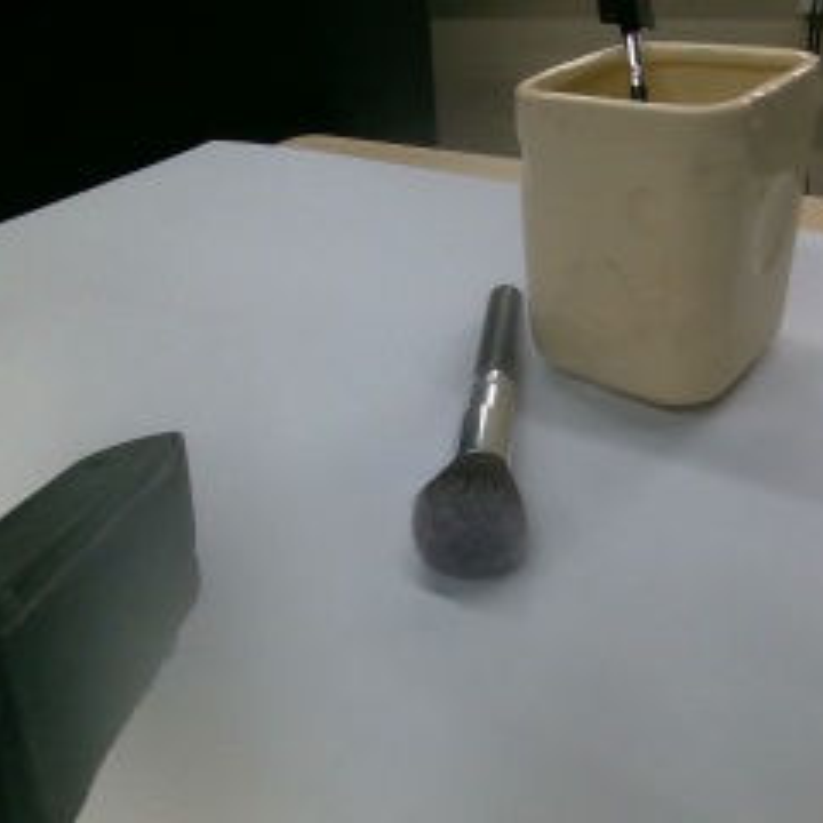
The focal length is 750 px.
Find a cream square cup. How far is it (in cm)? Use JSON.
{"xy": [663, 214], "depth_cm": 22.5}
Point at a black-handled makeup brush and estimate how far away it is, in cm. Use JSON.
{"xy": [481, 454], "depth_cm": 23.3}
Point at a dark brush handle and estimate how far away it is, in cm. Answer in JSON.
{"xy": [629, 36], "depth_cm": 28.0}
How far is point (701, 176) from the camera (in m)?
0.22
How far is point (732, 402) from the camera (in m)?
0.27
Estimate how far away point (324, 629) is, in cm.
21.0
